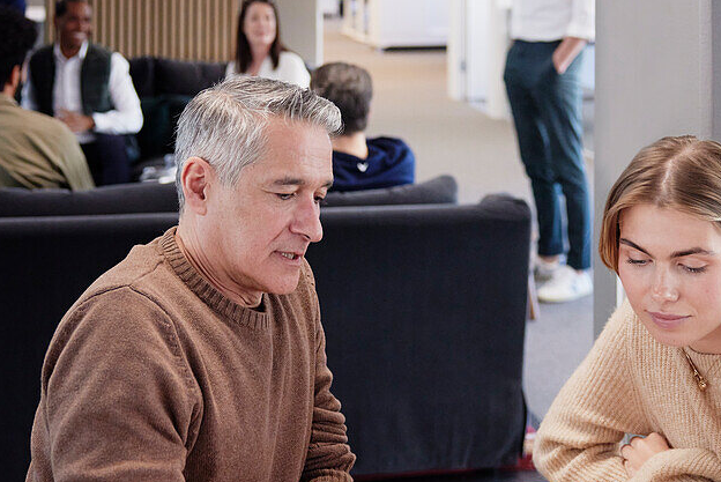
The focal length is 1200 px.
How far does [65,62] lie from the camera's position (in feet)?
18.9

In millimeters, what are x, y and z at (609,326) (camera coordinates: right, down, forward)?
(397, 137, 1936)

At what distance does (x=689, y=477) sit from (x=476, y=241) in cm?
177

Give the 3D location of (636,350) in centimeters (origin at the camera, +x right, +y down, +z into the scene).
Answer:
(42, 17, 186)

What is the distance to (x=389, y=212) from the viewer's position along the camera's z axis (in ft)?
11.2

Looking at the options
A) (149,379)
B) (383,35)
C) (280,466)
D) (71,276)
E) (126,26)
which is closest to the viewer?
(149,379)

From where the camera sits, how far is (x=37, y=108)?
5.79 meters

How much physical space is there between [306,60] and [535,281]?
2980 millimetres

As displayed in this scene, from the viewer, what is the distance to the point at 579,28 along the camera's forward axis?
5707mm

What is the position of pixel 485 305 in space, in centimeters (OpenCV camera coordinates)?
(36, 19, 352)

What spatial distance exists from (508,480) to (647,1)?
63.8 inches

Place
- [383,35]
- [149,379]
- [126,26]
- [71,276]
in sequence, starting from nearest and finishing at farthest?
[149,379]
[71,276]
[126,26]
[383,35]

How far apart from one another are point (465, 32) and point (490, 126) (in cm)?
175

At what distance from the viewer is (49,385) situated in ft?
4.68

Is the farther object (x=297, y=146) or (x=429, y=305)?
(x=429, y=305)

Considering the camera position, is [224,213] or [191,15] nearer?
[224,213]

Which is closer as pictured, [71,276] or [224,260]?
[224,260]

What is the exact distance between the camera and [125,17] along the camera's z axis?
8025 millimetres

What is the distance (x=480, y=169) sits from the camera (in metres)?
8.86

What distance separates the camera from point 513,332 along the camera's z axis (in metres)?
3.56

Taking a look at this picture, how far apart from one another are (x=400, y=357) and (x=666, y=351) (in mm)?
1715

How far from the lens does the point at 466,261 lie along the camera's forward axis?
3477 mm

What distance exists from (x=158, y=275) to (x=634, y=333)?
2.53 feet
